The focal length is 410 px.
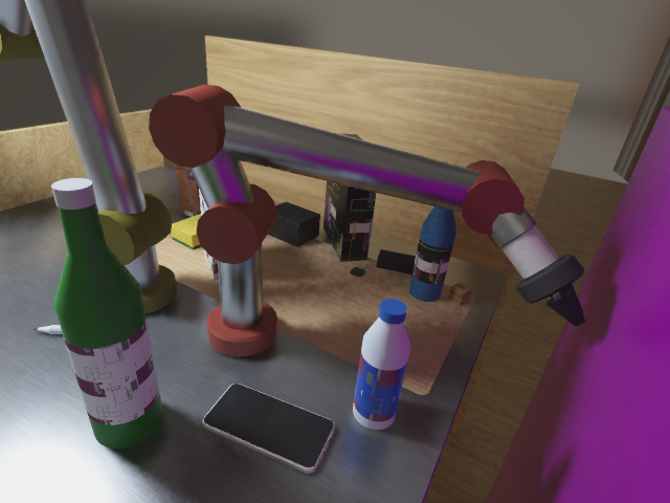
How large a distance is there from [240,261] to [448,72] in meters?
0.766

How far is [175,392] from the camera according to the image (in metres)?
0.540

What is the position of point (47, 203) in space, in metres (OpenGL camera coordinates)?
(-0.695, 0.115, -0.995)

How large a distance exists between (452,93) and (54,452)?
3.368 feet

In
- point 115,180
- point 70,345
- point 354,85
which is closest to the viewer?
point 70,345

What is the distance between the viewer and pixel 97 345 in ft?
1.289

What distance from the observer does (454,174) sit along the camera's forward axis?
546 millimetres

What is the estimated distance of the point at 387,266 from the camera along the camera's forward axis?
0.850m

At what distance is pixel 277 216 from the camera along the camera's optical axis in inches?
35.67

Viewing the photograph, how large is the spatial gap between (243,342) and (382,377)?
21.9 centimetres

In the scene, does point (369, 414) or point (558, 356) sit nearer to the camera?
point (369, 414)

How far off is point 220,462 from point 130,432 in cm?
10.6

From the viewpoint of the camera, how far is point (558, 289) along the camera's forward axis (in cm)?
52.1

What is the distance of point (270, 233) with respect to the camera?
0.939 meters

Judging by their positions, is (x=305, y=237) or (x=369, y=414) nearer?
(x=369, y=414)

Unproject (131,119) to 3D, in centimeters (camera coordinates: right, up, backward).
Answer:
(-57.2, 36.9, -115.7)

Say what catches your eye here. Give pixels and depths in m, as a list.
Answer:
- phone (271, 427): 0.497 m
- box (295, 224): 0.883 m
- bottle (432, 255): 0.718 m

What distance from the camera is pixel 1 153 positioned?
2.987ft
